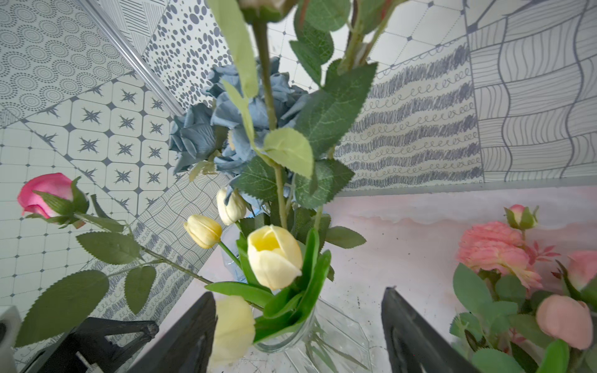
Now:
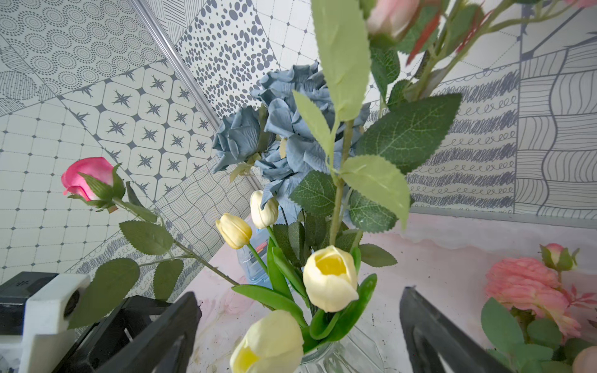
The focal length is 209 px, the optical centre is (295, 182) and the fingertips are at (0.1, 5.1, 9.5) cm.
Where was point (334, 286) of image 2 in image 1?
[268, 261]
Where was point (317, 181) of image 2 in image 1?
[260, 166]
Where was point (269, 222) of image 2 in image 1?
[236, 217]
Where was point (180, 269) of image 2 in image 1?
[153, 276]
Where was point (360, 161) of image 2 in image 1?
[277, 135]
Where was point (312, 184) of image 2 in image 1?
[255, 170]
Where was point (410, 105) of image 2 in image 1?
[336, 80]
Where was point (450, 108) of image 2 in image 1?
[367, 77]
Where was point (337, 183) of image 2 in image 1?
[270, 163]
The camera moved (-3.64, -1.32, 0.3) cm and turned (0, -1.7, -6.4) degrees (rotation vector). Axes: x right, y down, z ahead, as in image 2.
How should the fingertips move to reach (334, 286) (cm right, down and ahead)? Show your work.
Match in image 1: (268, 261)
Lens distortion: small
Without the rotation = (268, 261) rotated by (0, 1.7, 6.4) degrees = (266, 258)
Disparity in x = 266 - 334 = -68 px
Pixels from centre = 266 - 295 = -29 px
Depth = (focal length × move right - pixels from centre × move ahead) / disparity = (209 × (-3.64) - (-29) × 0.3) / (-68) = (-760.76 - (-8.7)) / (-68) = -752.06 / (-68) = 11.1 cm
Right of the camera ≈ 2.1 cm
Down from the camera ≈ 5.1 cm
From the fingertips = (right, down, depth) - fingertips = (2.1, 5.1, 11.1) - (0.1, 5.1, 9.5) = (2.0, 0.0, 1.6) cm
Is that point where the fingertips would close? maybe
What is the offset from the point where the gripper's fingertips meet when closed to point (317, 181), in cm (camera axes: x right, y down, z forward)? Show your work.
Match in image 1: (260, 166)
Lens distortion: small
Without the rotation = (260, 166) rotated by (0, 1.7, 6.4) degrees = (268, 163)
Disparity in x = 268 - 317 = -49 px
Pixels from centre = 268 - 295 = -27 px
Depth = (focal length × move right - pixels from centre × move ahead) / disparity = (209 × (-3.64) - (-27) × 0.3) / (-49) = (-760.76 - (-8.1)) / (-49) = -752.66 / (-49) = 15.4 cm
Right of the camera = (x - centre x) × depth / focal length = (317 - 295) × 15.4 / 209 = 1.6 cm
Down from the camera = (y - centre y) × depth / focal length = (181 - 182) × 15.4 / 209 = -0.1 cm
From the fingertips = (right, down, depth) - fingertips = (1.6, -0.1, 15.4) - (0.1, 5.1, 9.5) = (1.5, -5.2, 5.9) cm
Is that point where the fingertips would close? no
